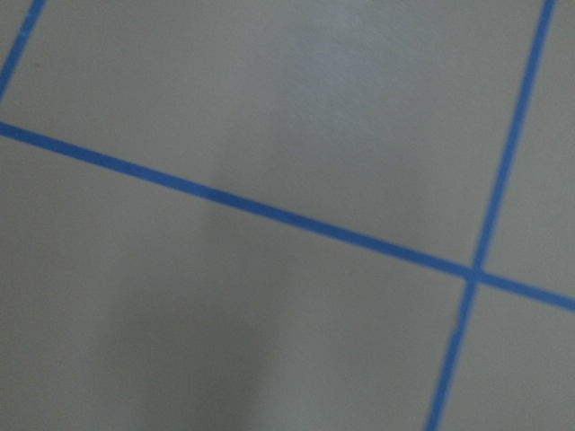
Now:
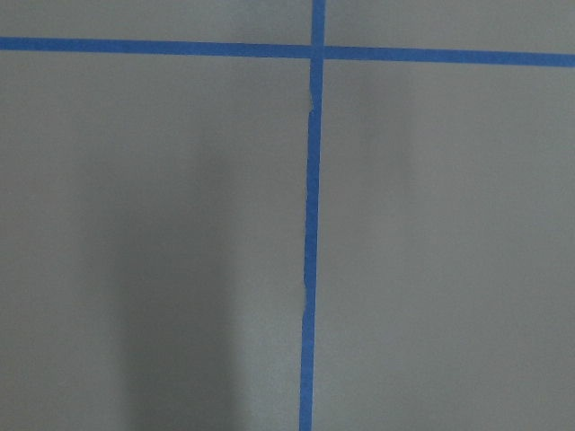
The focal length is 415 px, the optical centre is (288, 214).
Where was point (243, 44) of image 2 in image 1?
[406, 248]
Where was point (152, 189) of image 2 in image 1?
[280, 367]
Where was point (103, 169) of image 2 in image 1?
[238, 333]
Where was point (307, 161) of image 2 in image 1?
[442, 380]
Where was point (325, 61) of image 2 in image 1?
[481, 286]
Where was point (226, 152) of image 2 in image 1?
[364, 349]
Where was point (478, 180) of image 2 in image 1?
out of view
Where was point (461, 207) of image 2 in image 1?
out of view
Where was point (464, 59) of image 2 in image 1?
out of view
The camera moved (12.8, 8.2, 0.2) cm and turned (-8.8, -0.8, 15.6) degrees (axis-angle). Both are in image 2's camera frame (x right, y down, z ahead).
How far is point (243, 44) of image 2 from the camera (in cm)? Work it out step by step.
In image 1: (406, 248)
Lens distortion: small
Without the rotation = (406, 248) rotated by (8.8, 0.8, -15.6) degrees = (409, 151)
Disparity in x = 409 - 243 = 166 px
Pixels from centre = 409 - 288 = 121 px
Depth = (focal length * move right - pixels from centre * move ahead) / disparity = (415 * 12.8 - 121 * 0.2) / 166 = (5312 - 24.2) / 166 = 5287.8 / 166 = 31.9 cm
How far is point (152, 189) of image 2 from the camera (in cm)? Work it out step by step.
In image 1: (280, 367)
Lens distortion: small
Without the rotation = (280, 367) rotated by (8.8, 0.8, -15.6) degrees = (317, 295)
Disparity in x = 317 - 152 = 165 px
Pixels from centre = 317 - 288 = 29 px
Depth = (focal length * move right - pixels from centre * move ahead) / disparity = (415 * 12.8 - 29 * 0.2) / 165 = (5312 - 5.8) / 165 = 5306.2 / 165 = 32.2 cm
